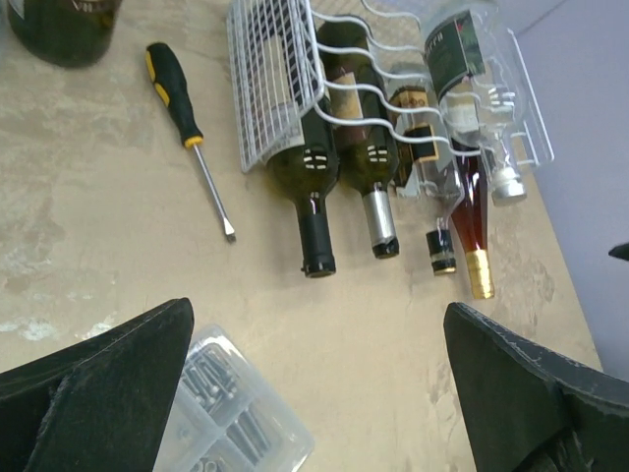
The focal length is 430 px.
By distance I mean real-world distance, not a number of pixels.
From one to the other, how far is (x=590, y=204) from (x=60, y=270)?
85.9 cm

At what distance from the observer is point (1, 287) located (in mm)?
303

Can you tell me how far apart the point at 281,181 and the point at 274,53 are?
11.8 centimetres

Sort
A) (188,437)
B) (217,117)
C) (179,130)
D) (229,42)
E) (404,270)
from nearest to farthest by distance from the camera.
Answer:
1. (188,437)
2. (179,130)
3. (217,117)
4. (229,42)
5. (404,270)

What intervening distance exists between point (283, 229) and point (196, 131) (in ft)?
0.420

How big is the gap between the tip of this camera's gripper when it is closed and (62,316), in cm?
25.2

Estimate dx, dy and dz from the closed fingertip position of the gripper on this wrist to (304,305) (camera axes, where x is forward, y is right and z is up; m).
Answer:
(0.284, -0.011, -0.045)

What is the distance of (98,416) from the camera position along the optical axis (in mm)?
92

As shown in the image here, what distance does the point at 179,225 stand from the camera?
1.268ft

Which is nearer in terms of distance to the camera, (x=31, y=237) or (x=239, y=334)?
(x=31, y=237)

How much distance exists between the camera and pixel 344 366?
1.427 feet

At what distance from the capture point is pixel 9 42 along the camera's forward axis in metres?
0.356

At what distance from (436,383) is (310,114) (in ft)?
1.120

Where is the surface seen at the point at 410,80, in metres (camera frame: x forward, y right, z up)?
(0.547, 0.126, 0.204)

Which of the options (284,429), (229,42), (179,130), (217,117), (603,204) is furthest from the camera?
(603,204)

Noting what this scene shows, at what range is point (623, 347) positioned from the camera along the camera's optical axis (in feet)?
2.452

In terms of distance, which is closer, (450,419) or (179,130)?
(179,130)

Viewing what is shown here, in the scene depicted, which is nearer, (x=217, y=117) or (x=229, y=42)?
(x=217, y=117)

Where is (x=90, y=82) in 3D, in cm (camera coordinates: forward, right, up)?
(38.4, -19.7, 13.6)

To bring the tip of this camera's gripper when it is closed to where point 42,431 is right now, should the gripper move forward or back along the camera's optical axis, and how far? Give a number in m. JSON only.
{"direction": "back", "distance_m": 0.073}

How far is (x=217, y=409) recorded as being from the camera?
0.324 meters

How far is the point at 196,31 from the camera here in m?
0.465

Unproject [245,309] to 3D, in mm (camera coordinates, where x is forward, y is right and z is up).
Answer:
(396, -63, -68)

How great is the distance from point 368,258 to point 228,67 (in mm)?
266

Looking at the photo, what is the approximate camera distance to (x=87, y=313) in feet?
1.071

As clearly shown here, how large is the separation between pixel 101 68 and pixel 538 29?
85.0cm

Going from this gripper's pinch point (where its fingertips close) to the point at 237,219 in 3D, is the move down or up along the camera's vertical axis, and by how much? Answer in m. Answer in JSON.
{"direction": "up", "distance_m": 0.041}
